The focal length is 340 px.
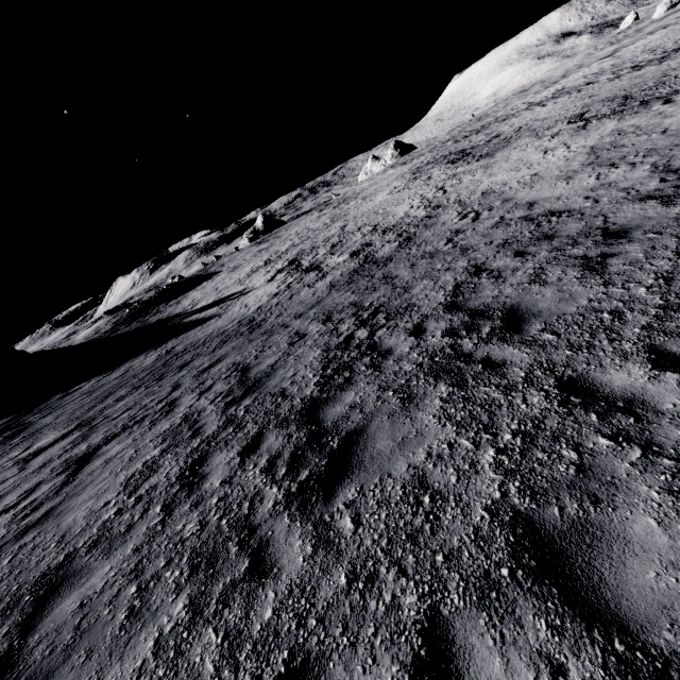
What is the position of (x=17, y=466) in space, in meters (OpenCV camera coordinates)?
(-8.87, 3.49, 9.35)

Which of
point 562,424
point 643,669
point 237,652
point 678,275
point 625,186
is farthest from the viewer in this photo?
point 625,186

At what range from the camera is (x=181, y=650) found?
3053mm

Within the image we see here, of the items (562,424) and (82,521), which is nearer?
(562,424)

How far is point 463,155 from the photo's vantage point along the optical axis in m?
35.5

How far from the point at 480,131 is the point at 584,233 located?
53.0 meters

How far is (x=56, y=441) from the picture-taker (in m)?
10.1

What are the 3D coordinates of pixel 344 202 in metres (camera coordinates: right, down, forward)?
(0.81, -23.45, 57.94)

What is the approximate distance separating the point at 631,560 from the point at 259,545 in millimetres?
3355

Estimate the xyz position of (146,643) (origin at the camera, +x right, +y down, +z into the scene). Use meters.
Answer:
(-1.85, 2.89, 3.24)

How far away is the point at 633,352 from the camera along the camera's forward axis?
4.31 metres

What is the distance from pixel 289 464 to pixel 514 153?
87.4 feet

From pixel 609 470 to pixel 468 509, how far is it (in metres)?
1.30

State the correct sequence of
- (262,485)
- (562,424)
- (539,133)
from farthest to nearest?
1. (539,133)
2. (262,485)
3. (562,424)

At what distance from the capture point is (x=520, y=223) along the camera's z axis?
1158 centimetres

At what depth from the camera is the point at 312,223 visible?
51.9 metres

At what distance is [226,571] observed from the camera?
3.65m

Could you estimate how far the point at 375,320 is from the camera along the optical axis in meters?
9.13

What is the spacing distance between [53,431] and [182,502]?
30.9 ft

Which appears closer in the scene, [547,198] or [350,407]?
[350,407]

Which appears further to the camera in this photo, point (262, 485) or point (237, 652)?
point (262, 485)

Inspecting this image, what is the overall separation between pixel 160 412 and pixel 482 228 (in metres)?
12.5

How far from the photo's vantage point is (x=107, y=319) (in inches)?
2157
